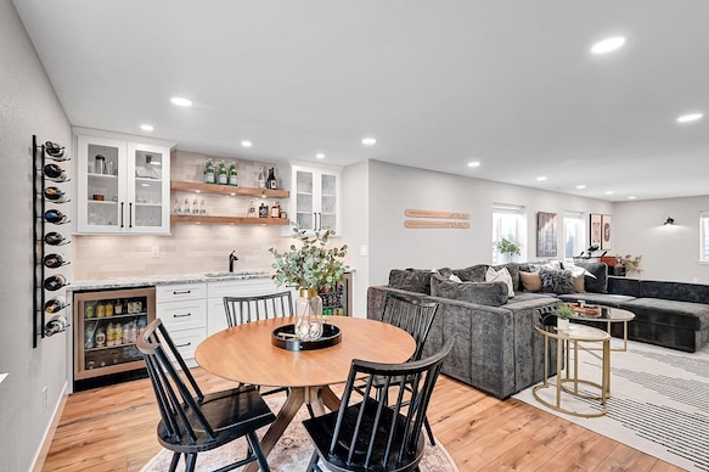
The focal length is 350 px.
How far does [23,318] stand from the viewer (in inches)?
68.9

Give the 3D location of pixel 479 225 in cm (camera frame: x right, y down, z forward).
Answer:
(214, -17, 598)

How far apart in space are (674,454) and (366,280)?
309 centimetres

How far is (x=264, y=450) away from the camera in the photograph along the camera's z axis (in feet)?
5.69

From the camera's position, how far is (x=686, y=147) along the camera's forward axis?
162 inches

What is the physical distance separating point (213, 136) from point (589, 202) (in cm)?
880

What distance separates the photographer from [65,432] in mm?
2332

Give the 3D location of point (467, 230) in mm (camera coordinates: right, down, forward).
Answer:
(1872, -85, 5795)

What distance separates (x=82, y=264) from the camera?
11.3 ft

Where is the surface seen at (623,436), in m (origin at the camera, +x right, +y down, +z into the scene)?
(1.83, 1.36, 2.37)

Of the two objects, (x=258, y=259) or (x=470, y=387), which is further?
(x=258, y=259)

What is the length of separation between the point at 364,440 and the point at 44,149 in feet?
7.85

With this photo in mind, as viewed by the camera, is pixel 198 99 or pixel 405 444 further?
pixel 198 99

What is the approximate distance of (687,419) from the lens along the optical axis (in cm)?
261

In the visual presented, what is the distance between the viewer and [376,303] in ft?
13.8

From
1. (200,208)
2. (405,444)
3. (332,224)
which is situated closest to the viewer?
(405,444)

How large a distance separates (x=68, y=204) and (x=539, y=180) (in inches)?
259

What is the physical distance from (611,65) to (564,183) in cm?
481

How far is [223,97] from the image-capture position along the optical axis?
8.58 feet

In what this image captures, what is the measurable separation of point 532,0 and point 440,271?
3.28 metres

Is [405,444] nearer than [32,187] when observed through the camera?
Yes

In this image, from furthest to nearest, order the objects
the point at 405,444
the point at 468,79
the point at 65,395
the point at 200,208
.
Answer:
1. the point at 200,208
2. the point at 65,395
3. the point at 468,79
4. the point at 405,444

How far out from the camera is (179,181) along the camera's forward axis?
3.93 metres
